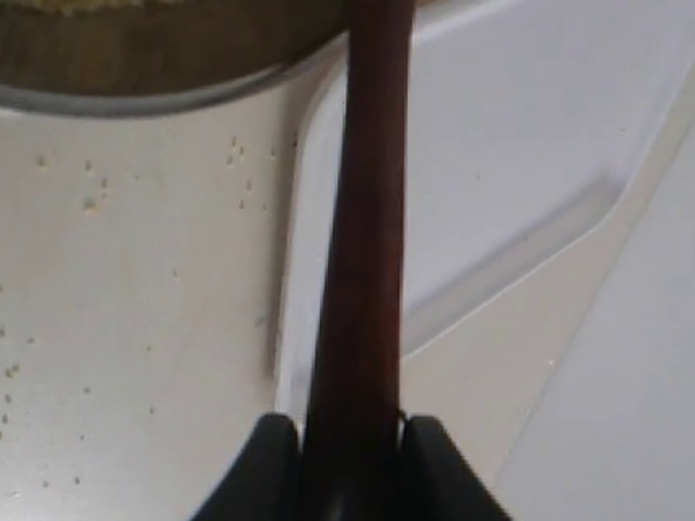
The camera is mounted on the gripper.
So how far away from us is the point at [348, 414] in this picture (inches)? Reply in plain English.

Its depth is about 4.2 inches.

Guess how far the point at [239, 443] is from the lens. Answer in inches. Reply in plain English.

13.1 inches from the camera.

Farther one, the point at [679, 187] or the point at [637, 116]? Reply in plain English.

The point at [679, 187] is the more distant one.

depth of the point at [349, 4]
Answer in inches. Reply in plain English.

About 4.7 inches from the camera.

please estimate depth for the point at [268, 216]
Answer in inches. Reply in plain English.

Close to 9.8 inches.

